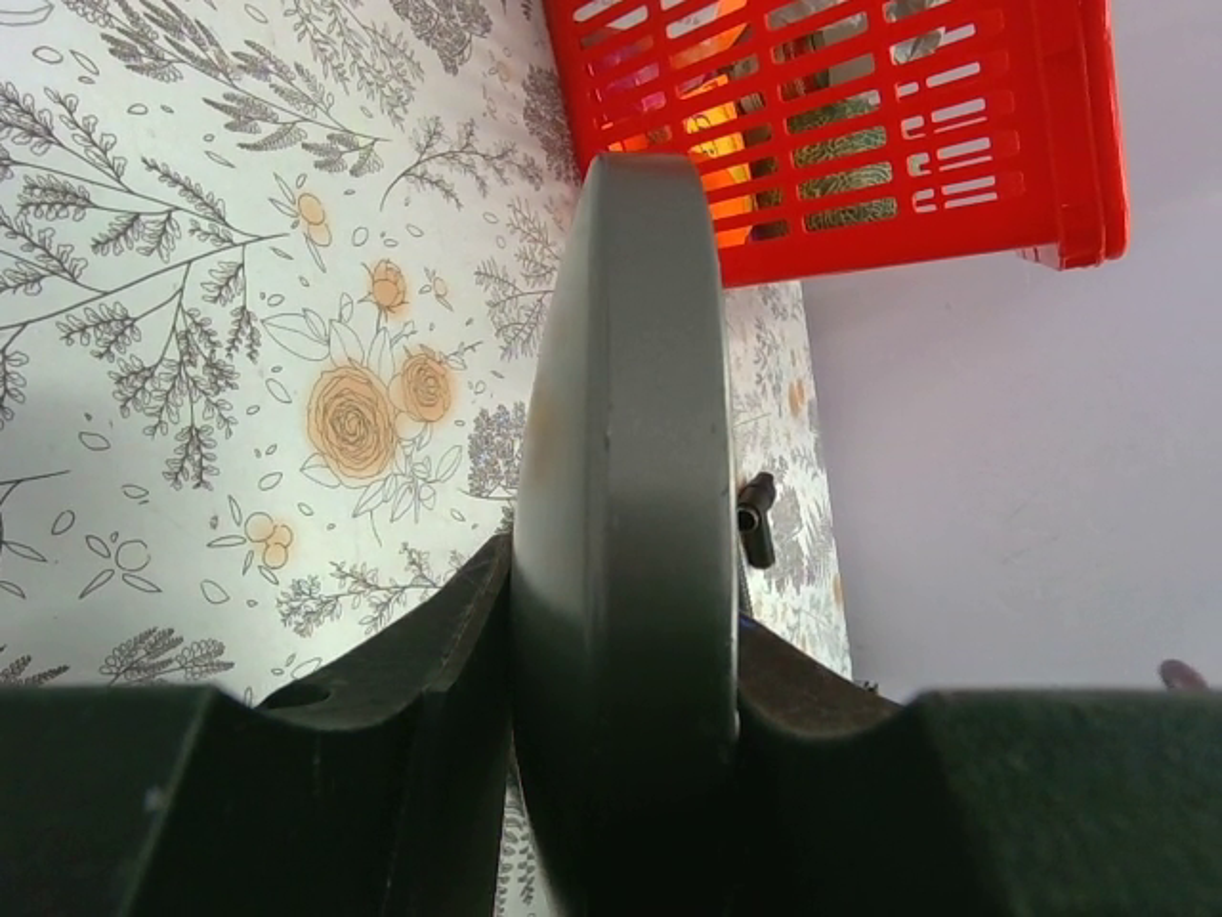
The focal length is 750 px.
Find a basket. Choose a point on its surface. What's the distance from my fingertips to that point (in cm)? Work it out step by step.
Where the fingertips would meet: at (589, 556), depth ≈ 14.9 cm
Basket: at (860, 134), depth ≈ 33.5 cm
Ahead = object depth − fingertip depth = 33.5 − 14.9 = 18.6 cm
Right of the fingertips ≈ 12.0 cm
Down from the fingertips ≈ -16.7 cm
Straight-line distance = √(ahead² + right² + down²) = √(18.6² + 12.0² + (-16.7)²) = 27.7 cm
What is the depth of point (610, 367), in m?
0.077
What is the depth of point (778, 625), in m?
0.649
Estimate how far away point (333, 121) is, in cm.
25.9
